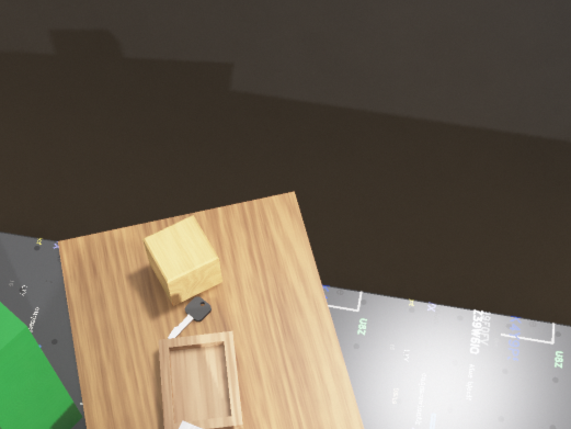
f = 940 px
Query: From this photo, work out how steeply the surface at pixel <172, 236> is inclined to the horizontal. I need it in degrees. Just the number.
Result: 0
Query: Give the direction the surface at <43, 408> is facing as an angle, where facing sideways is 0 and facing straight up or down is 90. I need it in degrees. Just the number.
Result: 0
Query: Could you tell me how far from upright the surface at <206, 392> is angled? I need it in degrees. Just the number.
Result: 90
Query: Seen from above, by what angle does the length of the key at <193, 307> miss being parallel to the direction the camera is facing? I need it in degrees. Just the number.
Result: 41
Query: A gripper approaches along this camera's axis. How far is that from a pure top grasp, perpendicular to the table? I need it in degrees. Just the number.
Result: 31
